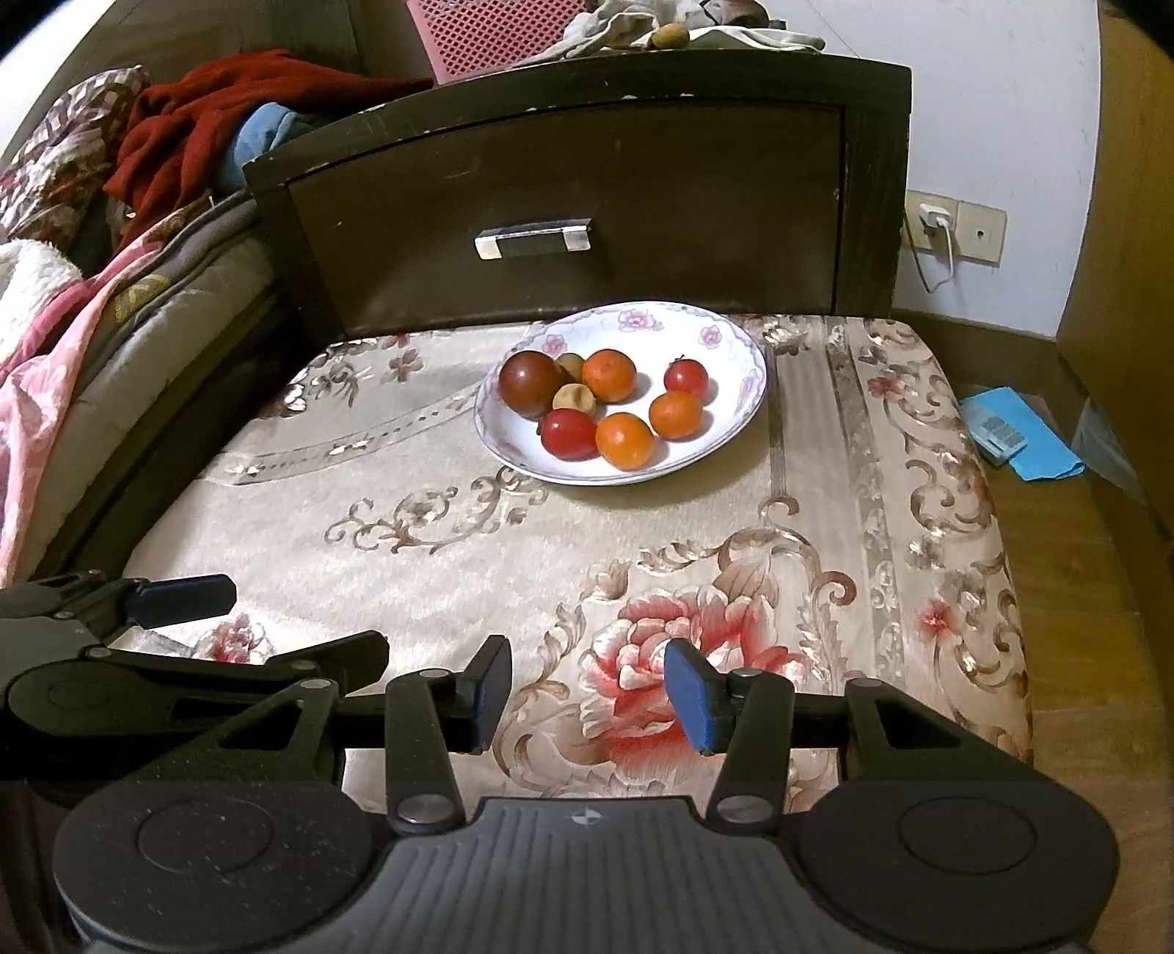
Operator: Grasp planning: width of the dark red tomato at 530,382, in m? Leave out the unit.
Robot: 0.039
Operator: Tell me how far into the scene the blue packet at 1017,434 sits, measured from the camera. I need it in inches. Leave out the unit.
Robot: 24.6
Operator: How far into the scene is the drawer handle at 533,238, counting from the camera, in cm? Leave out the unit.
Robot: 36.0
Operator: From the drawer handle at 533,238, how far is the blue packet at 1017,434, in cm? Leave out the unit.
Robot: 73.8
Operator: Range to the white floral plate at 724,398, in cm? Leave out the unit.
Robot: 32.2
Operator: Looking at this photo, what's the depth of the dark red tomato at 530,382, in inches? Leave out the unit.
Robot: 12.8
